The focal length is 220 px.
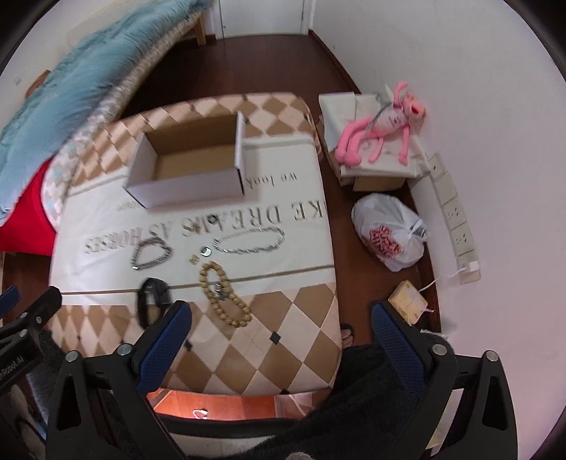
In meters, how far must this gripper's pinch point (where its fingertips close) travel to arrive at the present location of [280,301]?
0.160

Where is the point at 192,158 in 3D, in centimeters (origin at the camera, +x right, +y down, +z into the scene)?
(-15.8, -14.7, 35.0)

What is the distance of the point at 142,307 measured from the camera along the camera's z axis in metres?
0.258

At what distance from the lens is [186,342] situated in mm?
258

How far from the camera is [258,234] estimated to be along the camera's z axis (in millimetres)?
312

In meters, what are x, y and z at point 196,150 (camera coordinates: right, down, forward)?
(-0.156, -0.166, 0.356)

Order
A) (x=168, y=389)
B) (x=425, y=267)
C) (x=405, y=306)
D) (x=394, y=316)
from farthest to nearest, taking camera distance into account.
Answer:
(x=425, y=267), (x=405, y=306), (x=168, y=389), (x=394, y=316)

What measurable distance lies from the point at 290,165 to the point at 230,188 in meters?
0.115

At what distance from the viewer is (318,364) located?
0.844ft

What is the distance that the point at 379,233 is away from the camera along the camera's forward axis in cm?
63.2

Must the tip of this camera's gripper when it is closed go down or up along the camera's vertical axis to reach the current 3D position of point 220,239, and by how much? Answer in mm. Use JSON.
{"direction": "up", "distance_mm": 38}

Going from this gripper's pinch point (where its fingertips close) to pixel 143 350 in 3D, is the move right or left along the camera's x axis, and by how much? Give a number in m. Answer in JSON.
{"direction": "left", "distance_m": 0.054}

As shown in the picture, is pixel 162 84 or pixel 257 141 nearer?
pixel 257 141

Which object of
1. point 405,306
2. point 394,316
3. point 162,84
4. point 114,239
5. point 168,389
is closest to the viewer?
point 394,316

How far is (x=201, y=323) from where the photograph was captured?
0.881ft

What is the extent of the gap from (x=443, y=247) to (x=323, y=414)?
0.675 metres

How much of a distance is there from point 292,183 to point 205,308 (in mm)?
229

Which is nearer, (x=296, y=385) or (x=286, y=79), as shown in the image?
(x=296, y=385)

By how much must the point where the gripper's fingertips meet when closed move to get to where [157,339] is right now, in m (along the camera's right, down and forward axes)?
(-0.052, 0.004, -0.057)

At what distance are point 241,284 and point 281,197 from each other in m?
0.143

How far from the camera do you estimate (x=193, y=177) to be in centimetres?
26.2

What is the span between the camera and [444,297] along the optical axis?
23.71 inches

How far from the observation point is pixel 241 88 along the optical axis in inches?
42.77

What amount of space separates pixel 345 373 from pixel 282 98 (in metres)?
0.550

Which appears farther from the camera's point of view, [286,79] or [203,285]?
[286,79]

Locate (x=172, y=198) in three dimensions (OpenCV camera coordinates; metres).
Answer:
(-0.168, -0.065, 0.304)

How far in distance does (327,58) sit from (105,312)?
2016mm
